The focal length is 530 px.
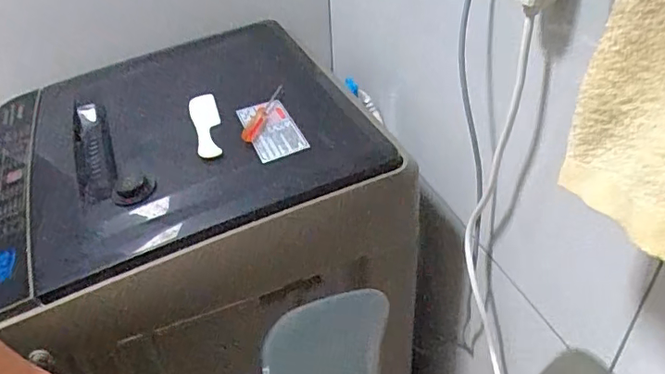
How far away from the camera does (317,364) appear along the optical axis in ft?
1.096

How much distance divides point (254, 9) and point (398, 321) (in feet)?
3.279

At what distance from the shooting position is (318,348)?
34.1cm

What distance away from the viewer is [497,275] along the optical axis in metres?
0.672

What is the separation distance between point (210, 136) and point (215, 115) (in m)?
0.048

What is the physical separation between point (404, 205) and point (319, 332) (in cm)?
29.7

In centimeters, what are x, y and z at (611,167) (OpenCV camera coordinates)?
(17.1, -1.2, 32.6)

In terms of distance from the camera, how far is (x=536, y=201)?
62.3cm

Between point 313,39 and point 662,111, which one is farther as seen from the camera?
point 313,39

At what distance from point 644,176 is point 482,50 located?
1.500 feet

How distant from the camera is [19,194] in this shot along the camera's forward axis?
2.214ft

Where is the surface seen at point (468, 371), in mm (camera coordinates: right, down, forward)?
(212, 288, 832)

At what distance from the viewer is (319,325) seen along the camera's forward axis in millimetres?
352

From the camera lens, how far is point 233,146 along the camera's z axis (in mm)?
657

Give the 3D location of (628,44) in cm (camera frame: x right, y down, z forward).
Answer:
(16.4, -7.9, 29.7)

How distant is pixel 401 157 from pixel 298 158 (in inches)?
4.81

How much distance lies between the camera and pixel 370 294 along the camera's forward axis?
0.381 m

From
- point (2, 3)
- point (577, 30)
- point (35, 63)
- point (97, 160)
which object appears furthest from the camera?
point (35, 63)

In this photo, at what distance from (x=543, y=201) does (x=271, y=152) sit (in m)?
0.323

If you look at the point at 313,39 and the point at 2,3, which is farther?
the point at 313,39

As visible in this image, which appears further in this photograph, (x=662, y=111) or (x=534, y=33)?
(x=534, y=33)

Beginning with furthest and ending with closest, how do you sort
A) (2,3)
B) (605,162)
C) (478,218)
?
(2,3), (478,218), (605,162)

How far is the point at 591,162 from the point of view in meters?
0.346
